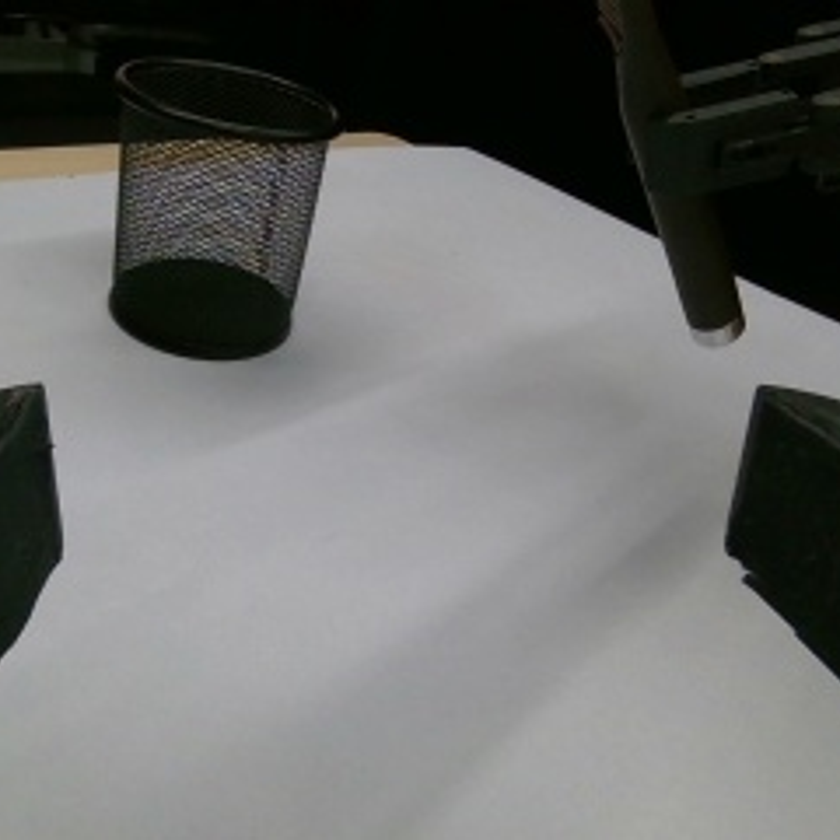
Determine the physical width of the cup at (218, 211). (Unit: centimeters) 7.5
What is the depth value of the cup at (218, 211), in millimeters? 284
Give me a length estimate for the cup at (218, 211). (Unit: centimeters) 12.8
